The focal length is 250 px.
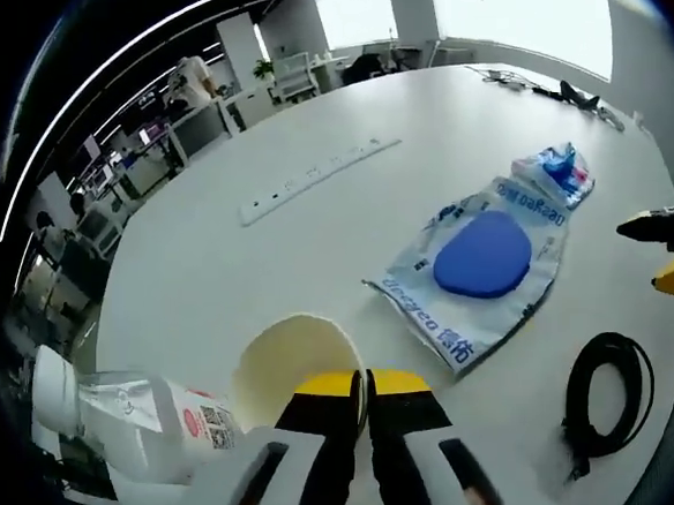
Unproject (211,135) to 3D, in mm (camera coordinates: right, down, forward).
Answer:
(-905, -842, 1439)

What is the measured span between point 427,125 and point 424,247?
32.7cm

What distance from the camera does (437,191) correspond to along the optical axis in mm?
274

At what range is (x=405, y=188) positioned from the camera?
0.29 metres

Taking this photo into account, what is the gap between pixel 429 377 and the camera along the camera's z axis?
5.96 inches

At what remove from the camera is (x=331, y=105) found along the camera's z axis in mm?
649

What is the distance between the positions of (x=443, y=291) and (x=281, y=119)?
2.440 ft

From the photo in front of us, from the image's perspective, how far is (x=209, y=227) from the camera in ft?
1.22

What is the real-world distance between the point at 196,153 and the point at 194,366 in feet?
5.57

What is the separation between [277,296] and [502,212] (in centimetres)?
24.7

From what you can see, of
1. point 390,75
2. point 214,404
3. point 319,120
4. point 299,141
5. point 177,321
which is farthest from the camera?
point 390,75

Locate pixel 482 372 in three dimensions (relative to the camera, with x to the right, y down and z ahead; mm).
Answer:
(105, 87, 139)

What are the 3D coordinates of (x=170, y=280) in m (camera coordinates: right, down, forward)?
(-0.264, 0.040, 0.318)

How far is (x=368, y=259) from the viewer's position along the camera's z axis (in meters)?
0.24

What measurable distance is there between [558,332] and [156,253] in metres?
0.61

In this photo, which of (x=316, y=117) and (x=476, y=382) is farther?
(x=316, y=117)

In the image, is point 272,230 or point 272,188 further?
point 272,188

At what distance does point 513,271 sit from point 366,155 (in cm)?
28.9

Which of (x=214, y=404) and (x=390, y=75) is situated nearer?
(x=214, y=404)

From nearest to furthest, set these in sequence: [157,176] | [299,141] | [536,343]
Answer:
[536,343], [299,141], [157,176]

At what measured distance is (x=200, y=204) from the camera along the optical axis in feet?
1.48

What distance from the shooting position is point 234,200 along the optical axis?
0.41 meters

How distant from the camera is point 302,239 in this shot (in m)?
0.28
